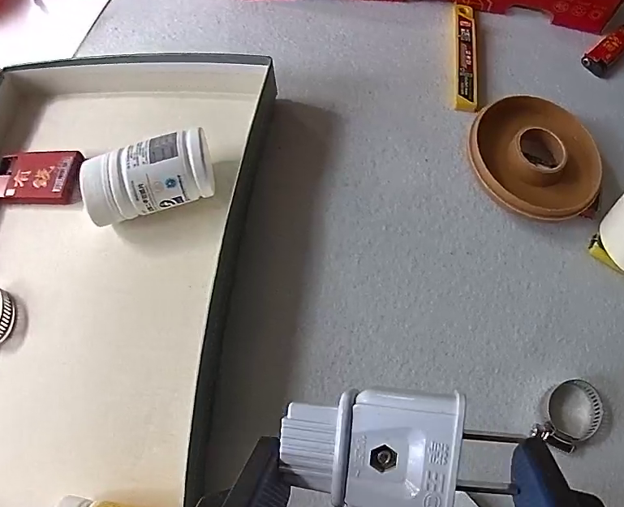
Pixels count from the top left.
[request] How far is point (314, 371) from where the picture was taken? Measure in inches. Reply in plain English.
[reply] I'd estimate 9.9 inches.
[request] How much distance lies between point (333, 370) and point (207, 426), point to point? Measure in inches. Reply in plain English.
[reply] Approximately 2.8 inches.
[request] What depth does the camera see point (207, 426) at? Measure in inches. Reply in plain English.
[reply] The depth is 9.2 inches.
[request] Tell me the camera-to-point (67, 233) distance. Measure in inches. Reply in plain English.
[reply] It's about 11.0 inches away.
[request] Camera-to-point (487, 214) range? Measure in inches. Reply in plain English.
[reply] Point (487, 214) sits about 10.9 inches away.
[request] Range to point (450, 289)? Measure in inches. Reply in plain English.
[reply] It's 10.3 inches away.
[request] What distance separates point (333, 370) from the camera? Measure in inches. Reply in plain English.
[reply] Looks like 9.8 inches.
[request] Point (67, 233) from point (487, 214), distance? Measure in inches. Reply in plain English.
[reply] 9.8 inches
